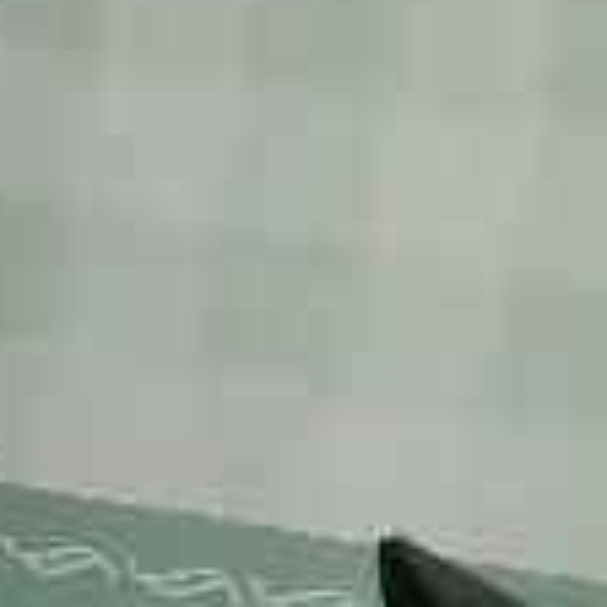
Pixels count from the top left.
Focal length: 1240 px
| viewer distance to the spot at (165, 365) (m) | 0.337 |
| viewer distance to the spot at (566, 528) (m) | 0.346 |
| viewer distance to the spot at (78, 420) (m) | 0.338 |
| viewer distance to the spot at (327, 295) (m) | 0.336 |
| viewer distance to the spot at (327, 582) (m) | 0.345 |
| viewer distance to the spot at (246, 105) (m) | 0.331 |
